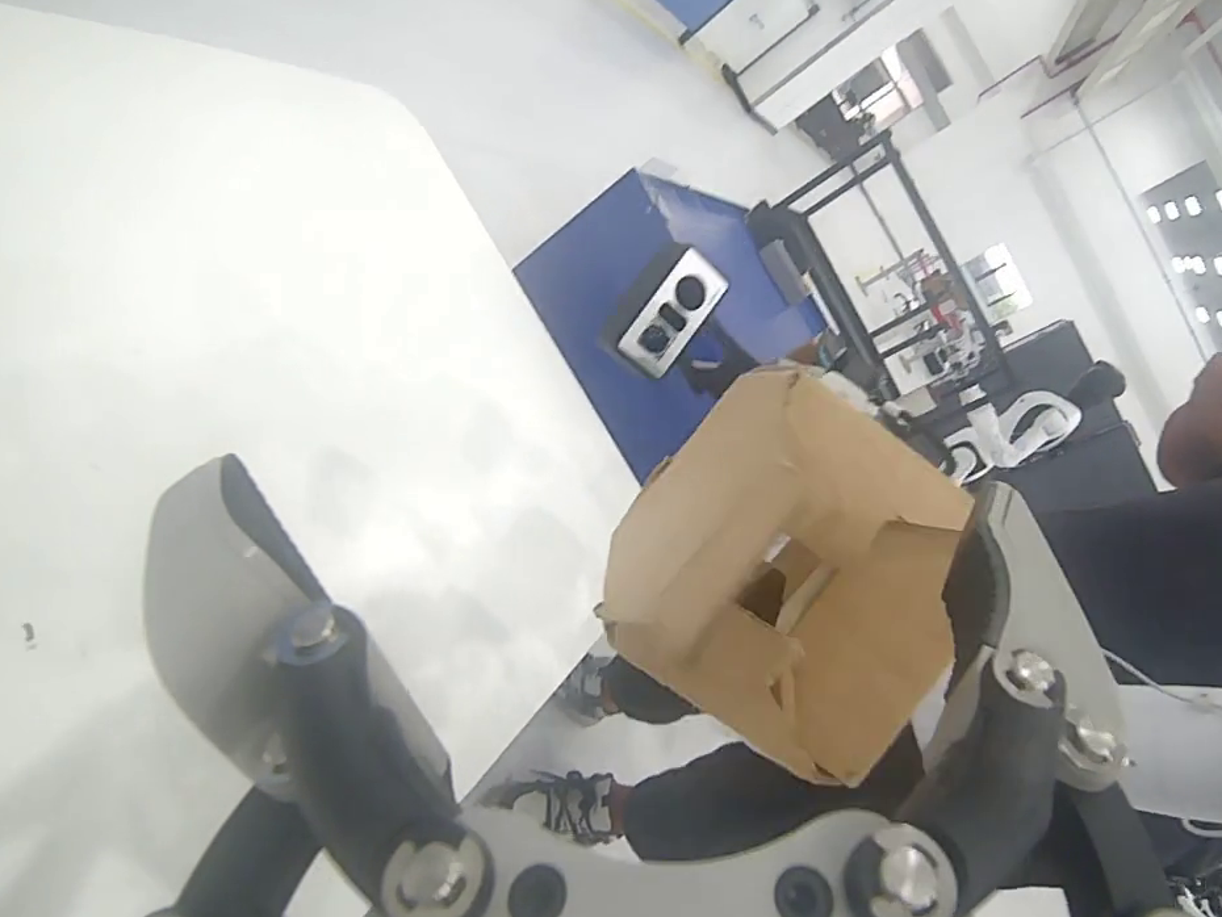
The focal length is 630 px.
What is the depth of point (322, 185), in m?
0.53
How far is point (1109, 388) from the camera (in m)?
3.03
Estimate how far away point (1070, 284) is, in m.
6.44
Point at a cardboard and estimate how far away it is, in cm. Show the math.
Pixel: (838, 547)
Endpoints: (699, 708), (896, 439)
Apparent size = sqrt((896 - 699)^2 + (708 - 439)^2) = 333 px
True size ≈ 8.3 cm
Distance from the camera = focal length * true size / apparent size = 630 * 8.3 / 333 = 15.7 cm
